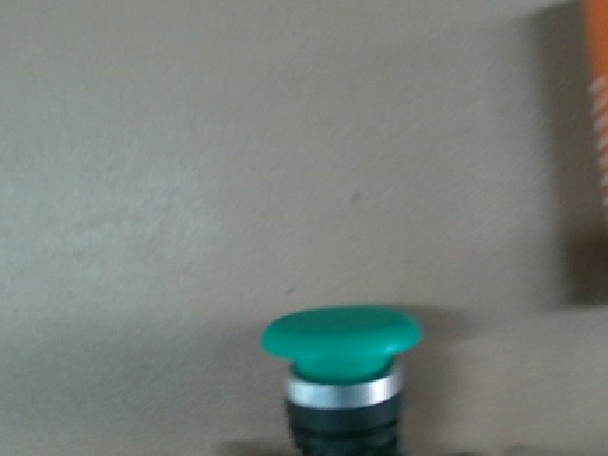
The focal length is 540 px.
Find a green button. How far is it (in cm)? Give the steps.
Location: (336, 346)
Edges: (263, 345), (414, 345)
Span in the image = 414 - 263 = 151 px
Actual span ≈ 3.8 cm
Distance from the camera = focal length * actual span / span in the image = 540 * 3.8 / 151 = 13.6 cm
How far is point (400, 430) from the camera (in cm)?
15.7
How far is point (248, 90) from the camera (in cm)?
15.7
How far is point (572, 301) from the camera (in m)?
0.149
